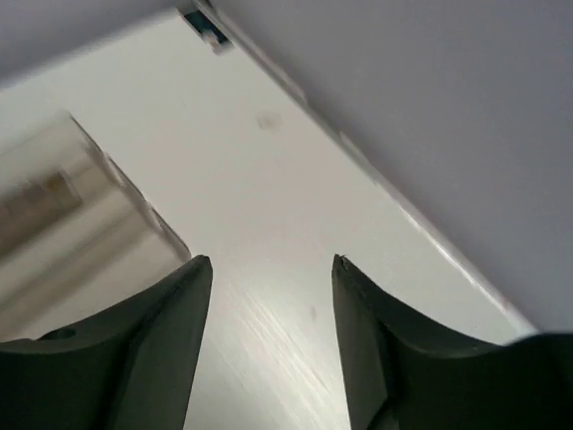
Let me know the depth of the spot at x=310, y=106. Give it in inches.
22.3 in
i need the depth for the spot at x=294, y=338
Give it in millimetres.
415 mm
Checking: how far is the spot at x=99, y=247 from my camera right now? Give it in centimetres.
44.9 cm
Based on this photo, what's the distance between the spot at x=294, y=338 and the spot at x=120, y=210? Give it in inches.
10.1 in
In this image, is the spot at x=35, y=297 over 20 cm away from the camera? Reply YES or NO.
YES
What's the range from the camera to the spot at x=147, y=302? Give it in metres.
0.096 m
